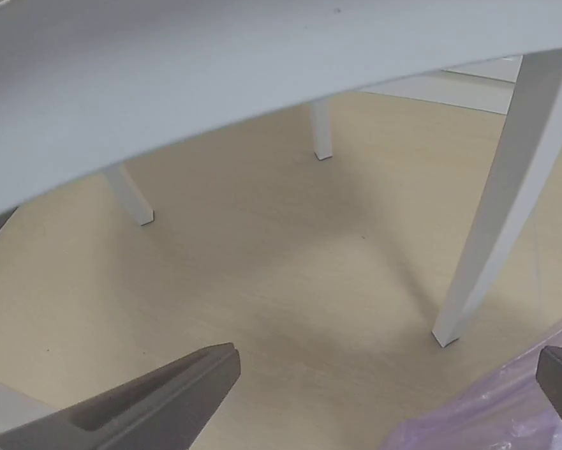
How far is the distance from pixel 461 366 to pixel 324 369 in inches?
6.15

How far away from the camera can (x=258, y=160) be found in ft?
2.02

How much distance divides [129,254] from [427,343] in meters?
0.46

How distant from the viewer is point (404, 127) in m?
0.60

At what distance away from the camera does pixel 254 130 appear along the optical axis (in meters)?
0.68

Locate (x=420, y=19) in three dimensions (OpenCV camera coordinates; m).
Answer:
(0.031, -0.049, 0.064)

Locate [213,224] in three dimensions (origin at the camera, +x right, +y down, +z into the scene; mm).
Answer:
(-107, 0, 539)

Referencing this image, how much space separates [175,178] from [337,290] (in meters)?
0.38

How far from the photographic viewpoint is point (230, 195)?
571 mm

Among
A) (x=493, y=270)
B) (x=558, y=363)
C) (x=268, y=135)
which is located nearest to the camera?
(x=558, y=363)

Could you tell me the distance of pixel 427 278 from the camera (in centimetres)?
39.9

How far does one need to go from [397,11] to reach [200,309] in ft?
1.44

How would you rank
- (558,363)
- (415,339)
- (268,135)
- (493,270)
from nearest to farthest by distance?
(558,363), (493,270), (415,339), (268,135)

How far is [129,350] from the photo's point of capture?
434 millimetres

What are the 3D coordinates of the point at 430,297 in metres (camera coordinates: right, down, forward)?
(0.183, 0.095, 0.383)

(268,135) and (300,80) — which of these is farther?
(268,135)

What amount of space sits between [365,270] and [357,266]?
13 millimetres

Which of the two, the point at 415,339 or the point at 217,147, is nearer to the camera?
the point at 415,339

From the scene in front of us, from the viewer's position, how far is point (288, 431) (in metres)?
0.33

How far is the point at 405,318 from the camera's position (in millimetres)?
375

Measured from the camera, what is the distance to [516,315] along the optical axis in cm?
33.5

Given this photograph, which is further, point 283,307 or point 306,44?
point 283,307

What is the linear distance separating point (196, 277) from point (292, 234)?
0.494ft
